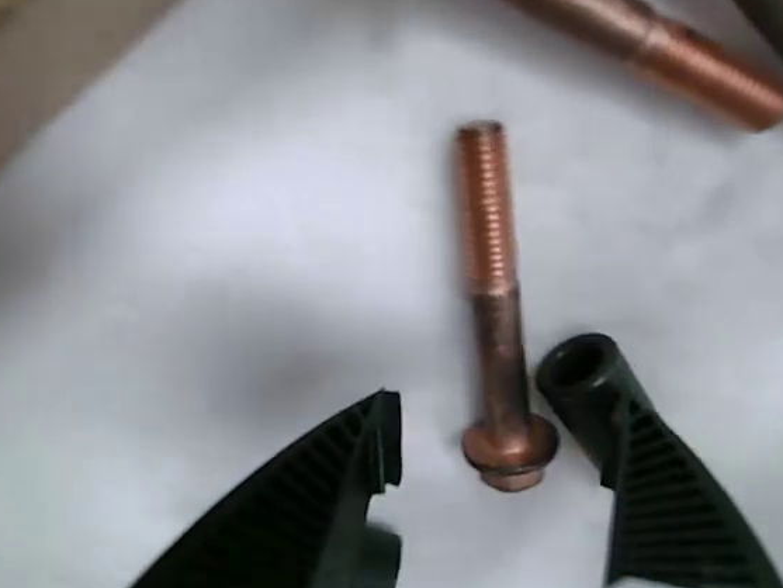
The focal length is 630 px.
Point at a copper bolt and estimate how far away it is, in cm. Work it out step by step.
Position in the image: (487, 266)
Edge pixels: (501, 125), (510, 492)
Size in pixels = √((510 − 501)² + (492 − 125)²) = 367 px
Physical size ≈ 7.6 cm
Depth = focal length × physical size ÷ size in pixels = 630 × 7.6 ÷ 367 = 13.0 cm
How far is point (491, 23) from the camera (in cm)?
10.8
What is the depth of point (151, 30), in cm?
10.7
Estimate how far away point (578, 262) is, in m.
0.13
